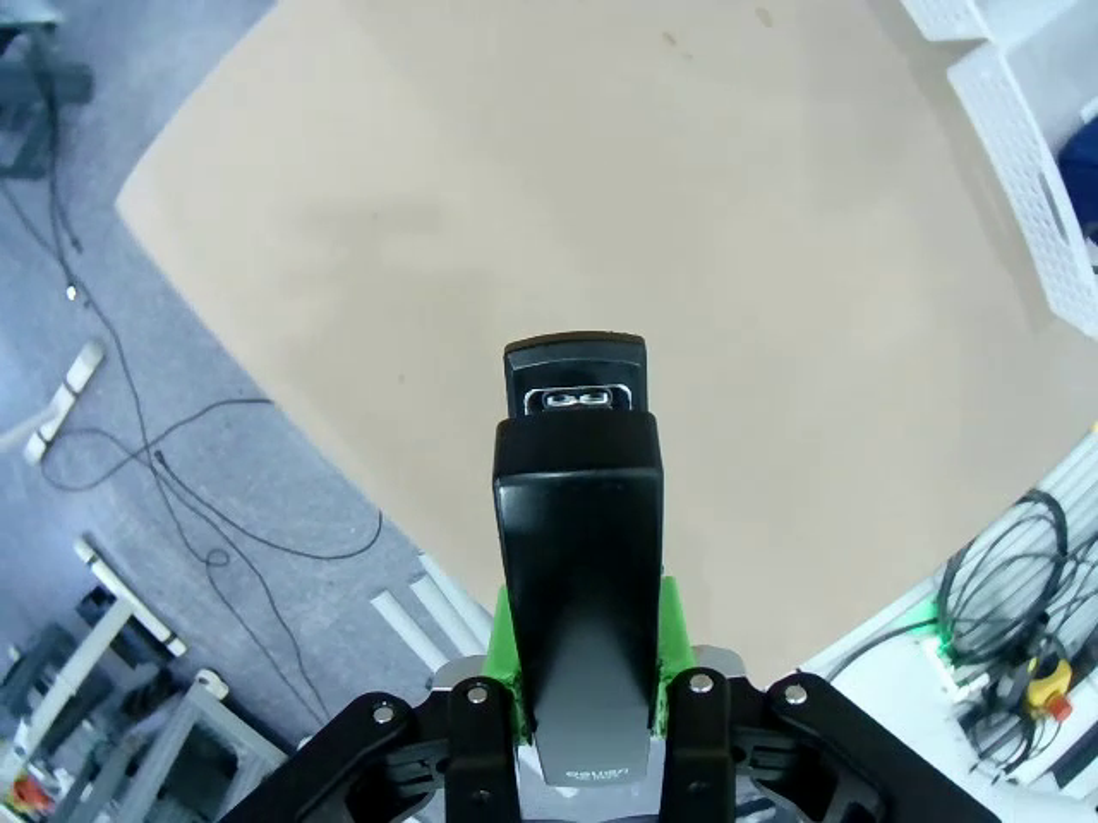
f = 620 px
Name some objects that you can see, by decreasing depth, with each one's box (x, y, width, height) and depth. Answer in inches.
- black cable: [968, 706, 68, 71]; 28.3 in
- black cable: [937, 489, 135, 176]; 26.2 in

